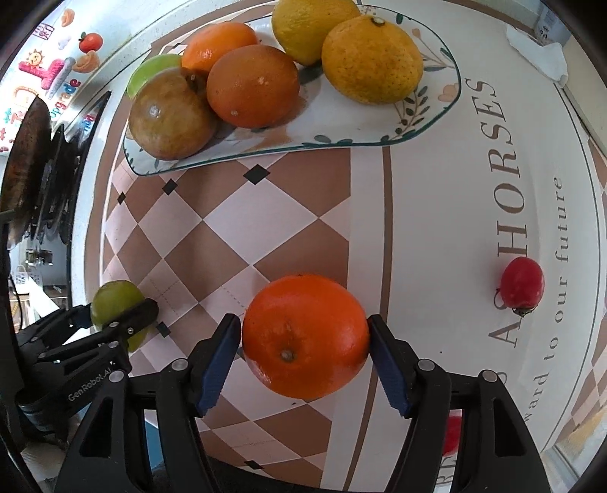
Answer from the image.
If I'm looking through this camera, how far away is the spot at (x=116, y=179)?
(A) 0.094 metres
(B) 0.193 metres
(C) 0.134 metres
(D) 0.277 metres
B
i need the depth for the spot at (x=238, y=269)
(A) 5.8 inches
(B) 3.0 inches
A
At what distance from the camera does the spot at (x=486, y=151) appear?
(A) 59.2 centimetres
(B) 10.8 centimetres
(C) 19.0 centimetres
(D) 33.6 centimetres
B
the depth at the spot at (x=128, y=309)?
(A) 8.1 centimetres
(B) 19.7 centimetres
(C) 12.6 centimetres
C
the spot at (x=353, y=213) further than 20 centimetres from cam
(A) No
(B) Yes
A
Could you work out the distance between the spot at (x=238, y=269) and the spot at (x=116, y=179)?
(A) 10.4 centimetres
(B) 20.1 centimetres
B
